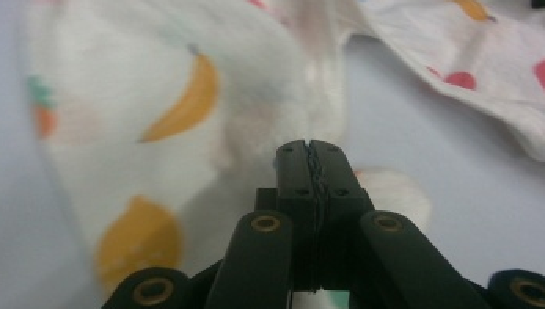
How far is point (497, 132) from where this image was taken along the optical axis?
166 millimetres

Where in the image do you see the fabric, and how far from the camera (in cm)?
(178, 88), 14.3 cm

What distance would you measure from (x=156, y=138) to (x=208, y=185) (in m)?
0.034

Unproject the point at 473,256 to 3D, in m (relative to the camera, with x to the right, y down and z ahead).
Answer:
(0.083, 0.042, 0.139)

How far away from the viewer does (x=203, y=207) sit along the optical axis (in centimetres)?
11.7

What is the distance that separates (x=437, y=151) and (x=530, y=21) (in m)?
0.090

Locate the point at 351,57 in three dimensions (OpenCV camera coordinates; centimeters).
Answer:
(3.9, -4.8, 16.8)

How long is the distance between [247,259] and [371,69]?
0.436 ft

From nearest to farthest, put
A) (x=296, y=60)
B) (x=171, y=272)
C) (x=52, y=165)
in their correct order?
(x=171, y=272), (x=52, y=165), (x=296, y=60)

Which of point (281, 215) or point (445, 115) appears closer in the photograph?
point (281, 215)

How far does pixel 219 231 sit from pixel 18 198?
0.072 m

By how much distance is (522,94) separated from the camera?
6.22 inches

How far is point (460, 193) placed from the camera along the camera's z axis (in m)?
0.148

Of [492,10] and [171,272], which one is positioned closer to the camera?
[171,272]

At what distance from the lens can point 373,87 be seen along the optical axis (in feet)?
0.537

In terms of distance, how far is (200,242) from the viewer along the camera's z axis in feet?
0.364

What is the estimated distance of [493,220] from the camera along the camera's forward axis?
14.7 centimetres

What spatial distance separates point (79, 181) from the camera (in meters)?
0.123
